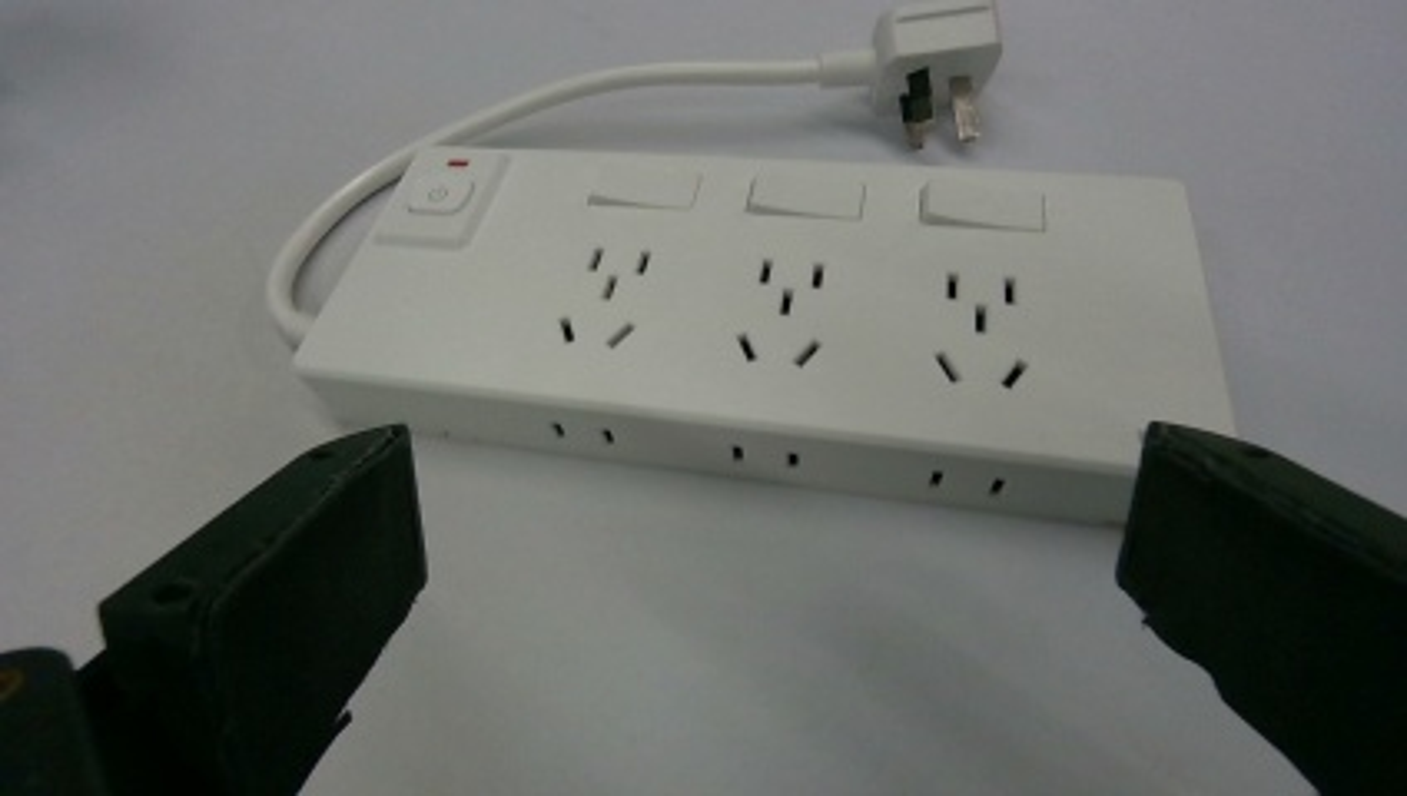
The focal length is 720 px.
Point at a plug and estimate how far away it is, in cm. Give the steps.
Position in the image: (934, 38)
Edges: (874, 74), (990, 74)
Apparent size = 990 - 874 = 116 px
Physical size ≈ 3.7 cm
Distance from the camera = focal length × physical size / apparent size = 720 × 3.7 / 116 = 23.0 cm
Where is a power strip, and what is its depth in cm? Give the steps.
Position in the image: (907, 333)
Edges: (326, 307), (1220, 356)
Apparent size = √((1220 - 326)² + (356 - 307)²) = 895 px
Physical size ≈ 21.3 cm
Distance from the camera = focal length × physical size / apparent size = 720 × 21.3 / 895 = 17.1 cm
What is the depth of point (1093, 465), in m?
0.144
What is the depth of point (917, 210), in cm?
18.4
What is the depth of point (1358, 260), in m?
0.190
